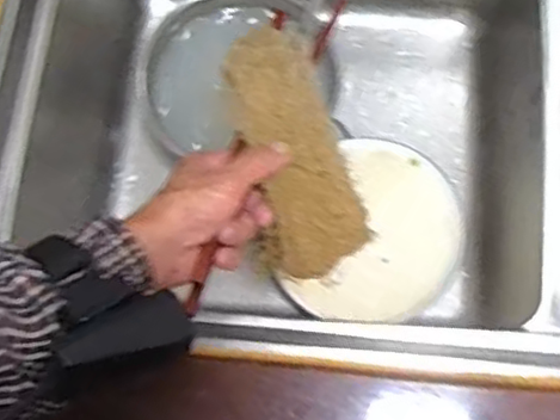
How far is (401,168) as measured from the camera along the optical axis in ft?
2.346

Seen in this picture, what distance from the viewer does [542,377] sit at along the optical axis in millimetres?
498

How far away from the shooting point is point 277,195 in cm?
48.6

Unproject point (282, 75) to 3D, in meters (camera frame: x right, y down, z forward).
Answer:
(0.003, -0.089, 0.493)

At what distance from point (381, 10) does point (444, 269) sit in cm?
31.1

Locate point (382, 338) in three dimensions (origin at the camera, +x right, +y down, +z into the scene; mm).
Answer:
(73, 88, 531)

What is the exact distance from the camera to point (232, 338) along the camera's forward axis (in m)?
0.518

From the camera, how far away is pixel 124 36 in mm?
788

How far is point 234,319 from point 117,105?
14.15 inches

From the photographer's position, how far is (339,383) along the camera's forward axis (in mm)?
495

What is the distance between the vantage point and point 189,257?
1.489 feet

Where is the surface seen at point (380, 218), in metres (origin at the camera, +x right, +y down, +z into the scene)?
(0.097, 0.007, 0.711)

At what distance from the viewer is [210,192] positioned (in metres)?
0.452

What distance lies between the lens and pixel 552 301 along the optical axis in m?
0.542

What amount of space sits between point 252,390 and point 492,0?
47.5cm

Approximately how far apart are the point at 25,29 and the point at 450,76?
0.438 m
